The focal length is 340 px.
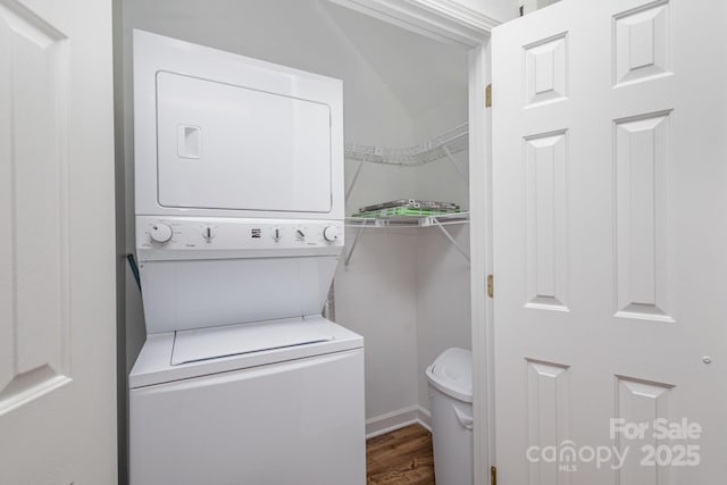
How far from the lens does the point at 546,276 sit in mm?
1261

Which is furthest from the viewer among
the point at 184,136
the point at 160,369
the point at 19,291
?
the point at 184,136

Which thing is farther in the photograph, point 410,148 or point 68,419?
point 410,148

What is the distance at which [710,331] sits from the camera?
0.97 metres

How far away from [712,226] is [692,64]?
48cm

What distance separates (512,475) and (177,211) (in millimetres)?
1679

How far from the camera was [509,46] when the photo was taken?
133 cm

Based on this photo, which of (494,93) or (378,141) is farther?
(378,141)

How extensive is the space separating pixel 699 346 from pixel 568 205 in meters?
0.55

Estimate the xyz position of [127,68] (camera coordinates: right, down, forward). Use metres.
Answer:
(-1.16, -0.86, 1.65)

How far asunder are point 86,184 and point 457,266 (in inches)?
79.0

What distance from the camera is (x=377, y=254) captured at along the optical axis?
8.09ft

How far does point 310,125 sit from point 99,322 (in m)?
1.06

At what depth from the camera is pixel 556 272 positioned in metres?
1.24

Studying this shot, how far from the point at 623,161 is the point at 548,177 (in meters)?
0.22

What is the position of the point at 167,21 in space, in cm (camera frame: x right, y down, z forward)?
(-99, -112, 170)

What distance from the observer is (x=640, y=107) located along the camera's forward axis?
3.49 ft

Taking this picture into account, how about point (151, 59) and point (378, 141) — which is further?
point (378, 141)

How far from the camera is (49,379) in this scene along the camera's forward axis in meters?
0.62

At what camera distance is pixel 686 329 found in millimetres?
1000

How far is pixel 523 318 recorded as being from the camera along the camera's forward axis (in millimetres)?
1328

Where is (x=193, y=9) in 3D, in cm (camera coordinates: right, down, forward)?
(-89, -123, 177)

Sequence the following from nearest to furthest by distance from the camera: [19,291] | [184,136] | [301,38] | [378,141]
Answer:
[19,291], [184,136], [301,38], [378,141]
